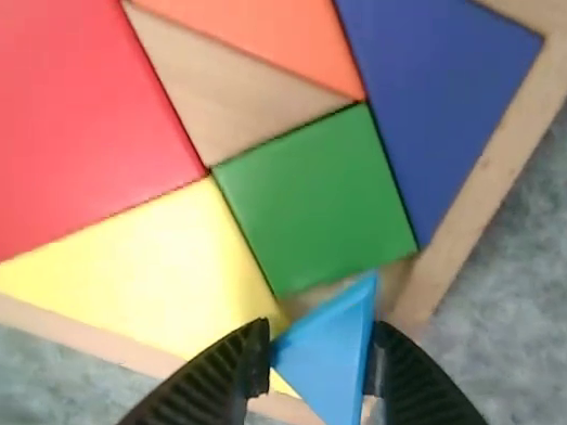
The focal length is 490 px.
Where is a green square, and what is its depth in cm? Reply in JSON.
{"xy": [314, 201], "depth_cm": 11.5}
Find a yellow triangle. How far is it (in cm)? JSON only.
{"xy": [156, 271], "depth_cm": 12.8}
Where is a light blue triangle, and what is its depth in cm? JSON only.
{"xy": [330, 363], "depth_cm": 11.6}
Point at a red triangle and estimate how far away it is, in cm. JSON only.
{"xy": [64, 129], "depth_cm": 11.3}
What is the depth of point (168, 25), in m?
0.103
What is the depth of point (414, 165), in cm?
11.0
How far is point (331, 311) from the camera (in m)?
0.112
